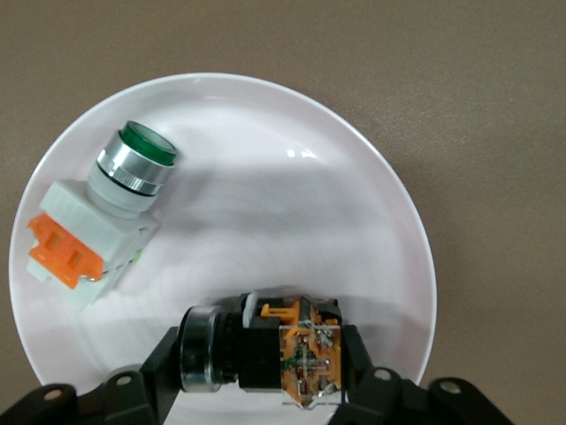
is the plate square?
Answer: no, it's round
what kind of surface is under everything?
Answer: it's a plain brownish surface.
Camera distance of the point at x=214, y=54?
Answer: Approx. 0.148 m.
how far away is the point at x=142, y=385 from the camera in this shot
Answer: Approx. 0.110 m.
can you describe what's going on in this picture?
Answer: a white plate holds what looks like a push button switch with a green top and a white and orange body. at the bottom, black gripper fingers are on either side of another part with a black and silver end and a clear and orange body. the view is from above.
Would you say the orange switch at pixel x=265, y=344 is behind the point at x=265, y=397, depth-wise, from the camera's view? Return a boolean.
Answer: False
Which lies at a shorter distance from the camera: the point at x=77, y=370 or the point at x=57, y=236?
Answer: The point at x=57, y=236.
